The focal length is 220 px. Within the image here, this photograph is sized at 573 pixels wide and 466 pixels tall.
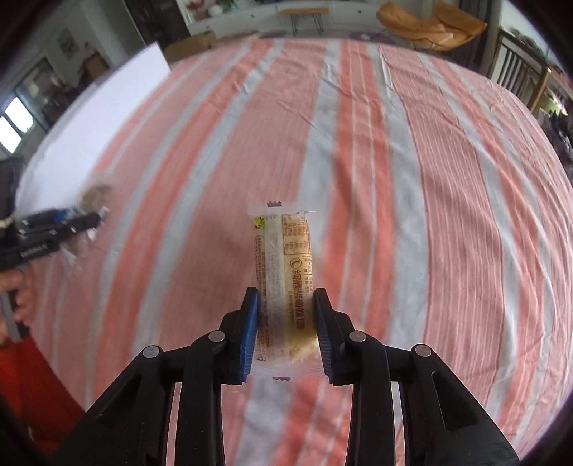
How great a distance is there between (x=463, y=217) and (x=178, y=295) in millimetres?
265

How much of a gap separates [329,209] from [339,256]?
3.9 centimetres

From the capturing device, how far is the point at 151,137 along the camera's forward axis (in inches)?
9.83

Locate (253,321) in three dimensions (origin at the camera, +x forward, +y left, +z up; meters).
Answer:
(0.094, 0.014, -0.038)

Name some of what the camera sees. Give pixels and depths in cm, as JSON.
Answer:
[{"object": "slim wrapped snack bar", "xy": [285, 265], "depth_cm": 11.9}]

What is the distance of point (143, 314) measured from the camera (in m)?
0.151

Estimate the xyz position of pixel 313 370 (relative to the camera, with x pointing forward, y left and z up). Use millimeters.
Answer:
(104, -16, -72)

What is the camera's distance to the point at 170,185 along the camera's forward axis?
0.200 meters

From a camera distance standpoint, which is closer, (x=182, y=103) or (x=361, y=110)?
(x=361, y=110)

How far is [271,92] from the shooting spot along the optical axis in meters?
0.238

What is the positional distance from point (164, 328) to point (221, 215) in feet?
0.338

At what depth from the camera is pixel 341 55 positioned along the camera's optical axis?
0.271 m

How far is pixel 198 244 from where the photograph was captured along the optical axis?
0.550 ft

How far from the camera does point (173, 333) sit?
0.142m

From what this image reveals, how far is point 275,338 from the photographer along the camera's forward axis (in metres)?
0.108

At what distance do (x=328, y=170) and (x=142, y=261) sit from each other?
0.185 metres

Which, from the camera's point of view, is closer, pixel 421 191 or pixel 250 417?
pixel 250 417

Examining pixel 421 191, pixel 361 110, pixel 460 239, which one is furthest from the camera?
pixel 361 110
